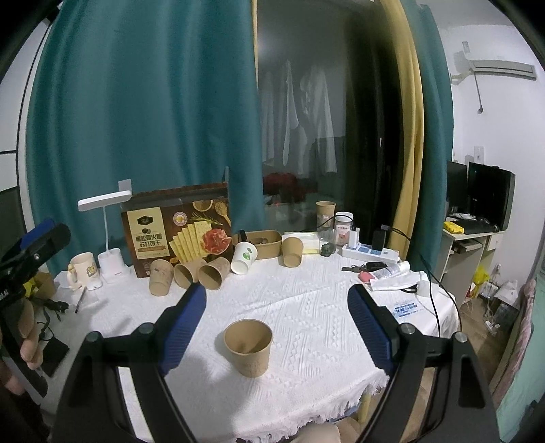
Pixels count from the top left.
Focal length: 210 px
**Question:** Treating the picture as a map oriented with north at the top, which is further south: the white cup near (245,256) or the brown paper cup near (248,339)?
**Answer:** The brown paper cup.

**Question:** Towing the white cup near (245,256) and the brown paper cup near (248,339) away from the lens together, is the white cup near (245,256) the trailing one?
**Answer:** No.

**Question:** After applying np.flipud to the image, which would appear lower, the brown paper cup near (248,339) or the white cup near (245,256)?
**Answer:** The white cup.

